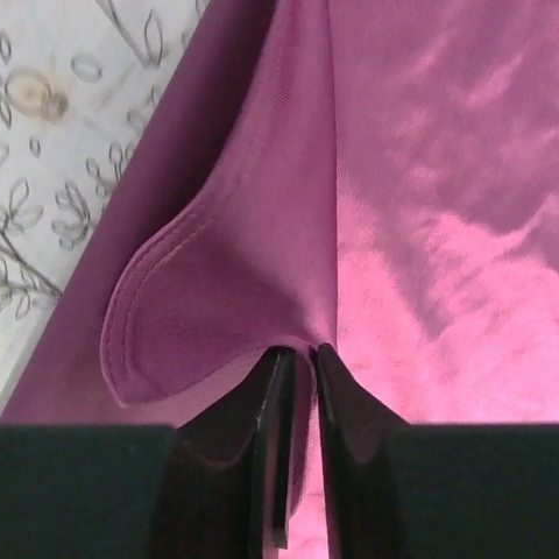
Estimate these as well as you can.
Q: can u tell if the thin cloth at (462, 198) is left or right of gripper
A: right
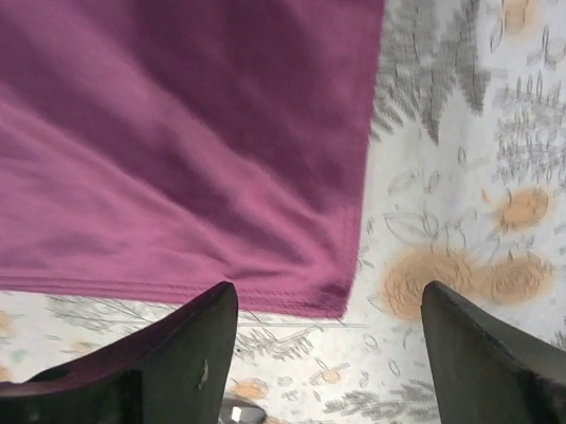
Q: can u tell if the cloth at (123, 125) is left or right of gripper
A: left
